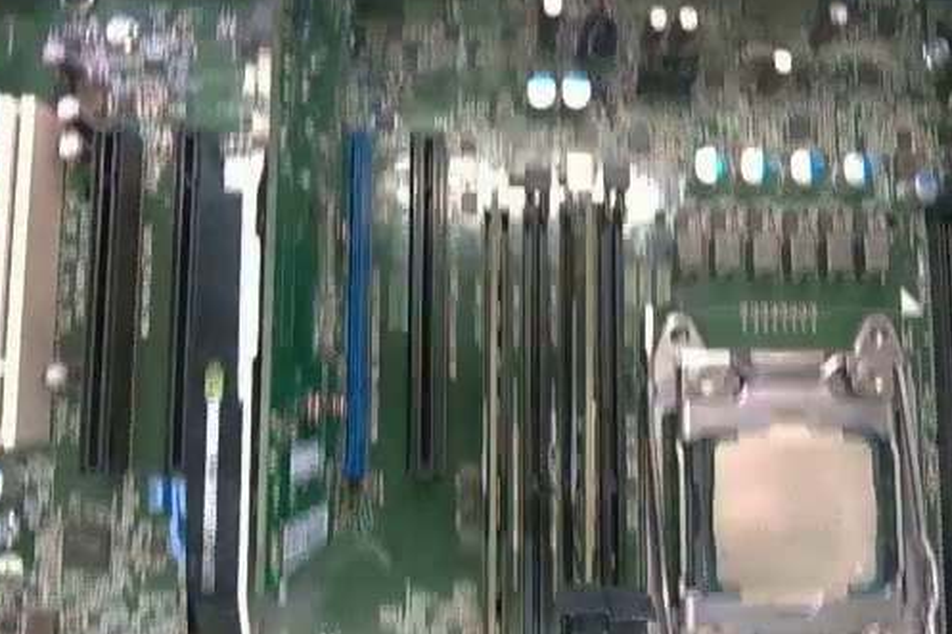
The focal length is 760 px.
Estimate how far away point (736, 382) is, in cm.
20.2
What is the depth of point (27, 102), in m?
0.186
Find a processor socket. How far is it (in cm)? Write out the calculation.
Pixel: (795, 510)
Endpoints: (651, 501), (927, 506)
Size in the image = √((927 - 651)² + (506 - 501)²) = 276 px
True size ≈ 7.4 cm
Depth = focal length × true size / size in the image = 760 × 7.4 / 276 = 20.4 cm
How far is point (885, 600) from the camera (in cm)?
19.8
